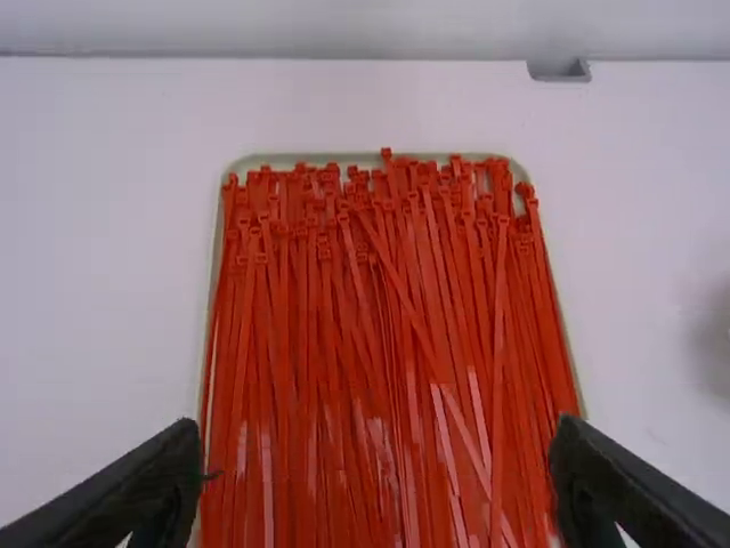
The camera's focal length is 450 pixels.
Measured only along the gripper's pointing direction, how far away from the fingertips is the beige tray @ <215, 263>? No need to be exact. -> 0.24 meters
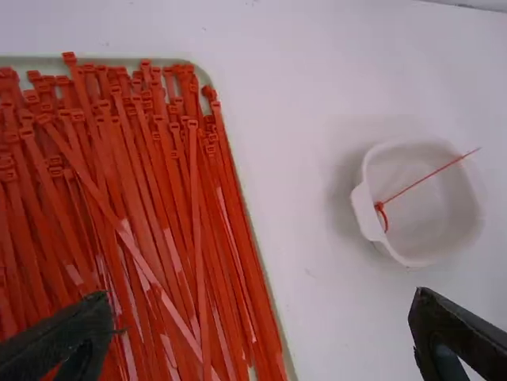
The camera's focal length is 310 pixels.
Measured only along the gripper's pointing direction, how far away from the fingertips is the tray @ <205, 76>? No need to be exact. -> 0.27 meters
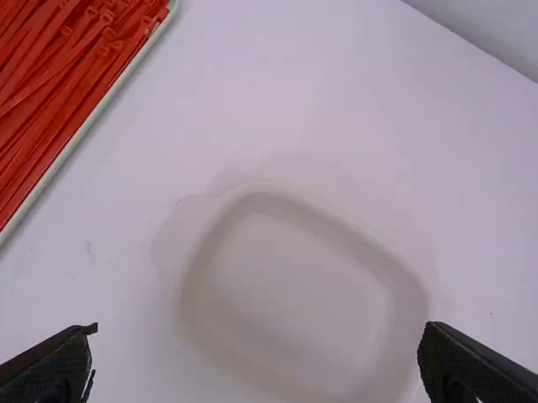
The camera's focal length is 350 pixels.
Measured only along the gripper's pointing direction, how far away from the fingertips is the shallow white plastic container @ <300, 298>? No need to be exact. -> 0.16 meters
